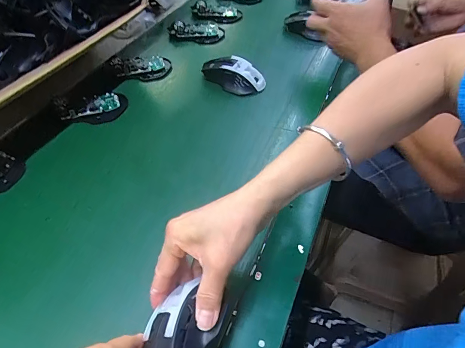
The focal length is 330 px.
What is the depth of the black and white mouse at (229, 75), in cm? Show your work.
Opposite edges: (209, 60), (262, 91)
Actual span ≈ 10.9 cm
Span in the image = √((262 − 209)² + (91 − 60)²) = 61 px
Depth = focal length × actual span / span in the image = 330 × 10.9 / 61 = 59.0 cm
